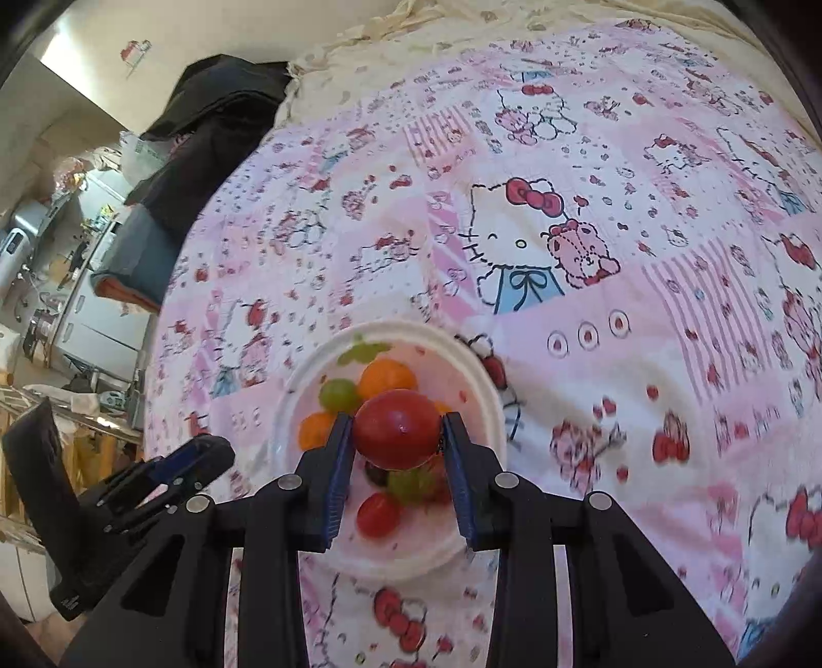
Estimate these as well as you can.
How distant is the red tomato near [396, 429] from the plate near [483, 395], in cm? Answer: 10.9 centimeters.
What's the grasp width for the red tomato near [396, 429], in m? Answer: 0.030 meters.
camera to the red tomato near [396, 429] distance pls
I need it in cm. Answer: 10.5 centimeters.
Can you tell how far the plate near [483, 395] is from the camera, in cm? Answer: 19.9 centimeters.
